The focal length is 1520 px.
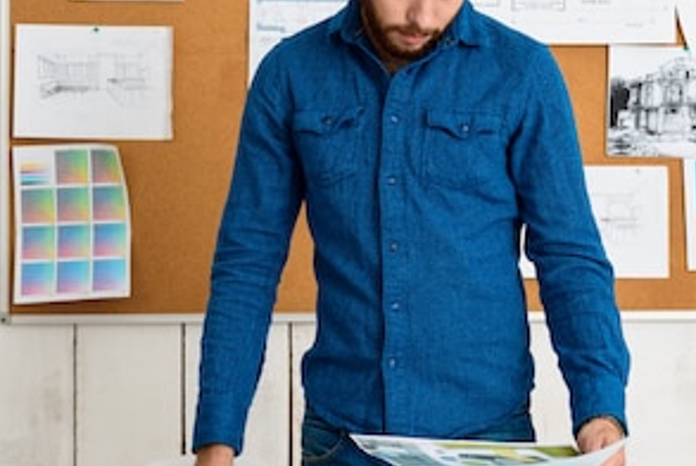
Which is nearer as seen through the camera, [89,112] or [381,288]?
[381,288]

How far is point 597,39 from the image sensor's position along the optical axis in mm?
2802

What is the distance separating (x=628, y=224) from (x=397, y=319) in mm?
1003

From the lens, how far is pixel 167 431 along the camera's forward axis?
2812mm

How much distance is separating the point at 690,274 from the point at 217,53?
3.16ft

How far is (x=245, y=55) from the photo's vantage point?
2.80m

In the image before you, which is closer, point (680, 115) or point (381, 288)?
point (381, 288)

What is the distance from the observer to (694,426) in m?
2.81

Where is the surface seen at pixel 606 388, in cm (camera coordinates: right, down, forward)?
(32, 19, 186)

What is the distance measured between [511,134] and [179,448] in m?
1.13

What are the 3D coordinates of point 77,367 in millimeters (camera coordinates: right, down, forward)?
(-492, 243, 2808)

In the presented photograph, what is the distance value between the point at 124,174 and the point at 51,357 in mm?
358

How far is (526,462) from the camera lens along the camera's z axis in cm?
150

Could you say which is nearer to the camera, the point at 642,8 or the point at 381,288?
the point at 381,288

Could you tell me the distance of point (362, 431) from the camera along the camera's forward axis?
6.37ft

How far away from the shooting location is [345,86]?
1.98 meters

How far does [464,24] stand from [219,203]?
0.95 metres

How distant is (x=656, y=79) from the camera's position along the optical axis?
2799 millimetres

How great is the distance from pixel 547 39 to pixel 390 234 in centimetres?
100

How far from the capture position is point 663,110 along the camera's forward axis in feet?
9.17

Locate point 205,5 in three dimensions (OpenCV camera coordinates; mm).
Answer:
(-262, -417, 2796)
